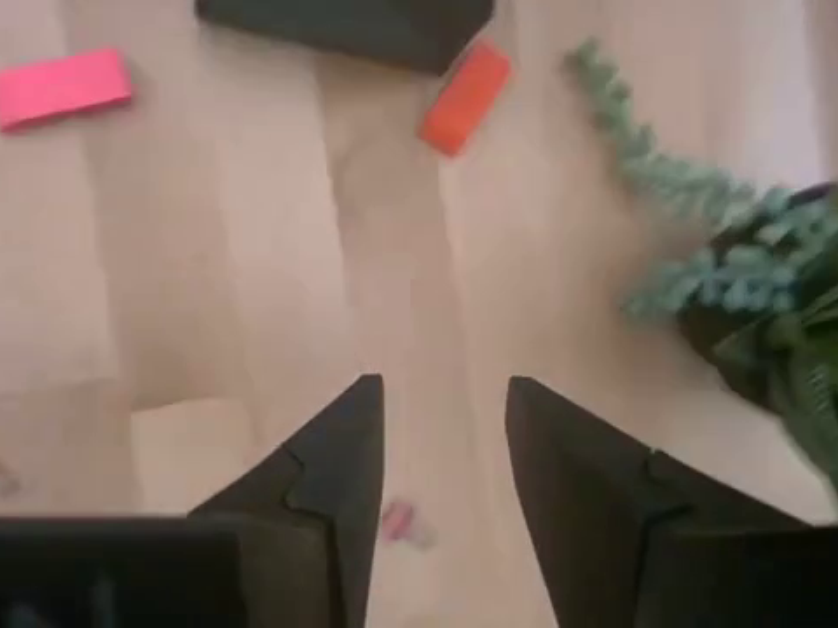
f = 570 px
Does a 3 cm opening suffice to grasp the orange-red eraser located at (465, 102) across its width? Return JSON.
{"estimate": true}
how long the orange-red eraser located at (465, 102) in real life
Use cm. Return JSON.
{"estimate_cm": 4.9}
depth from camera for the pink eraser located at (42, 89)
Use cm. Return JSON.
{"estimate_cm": 20.0}
